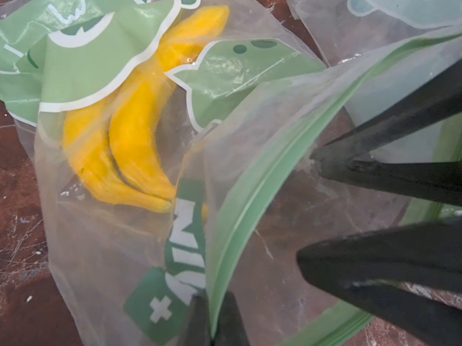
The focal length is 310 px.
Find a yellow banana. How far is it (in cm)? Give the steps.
Location: (150, 87)
Edge pixels: (134, 186), (183, 20)
Size in pixels = √((183 - 134)² + (186 - 20)²) = 173 px
Real size ≈ 11.4 cm
Distance from the camera = focal length · real size / size in pixels = 310 · 11.4 / 173 = 20.4 cm
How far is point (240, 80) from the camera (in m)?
0.205
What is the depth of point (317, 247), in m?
0.103
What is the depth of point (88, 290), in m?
0.186
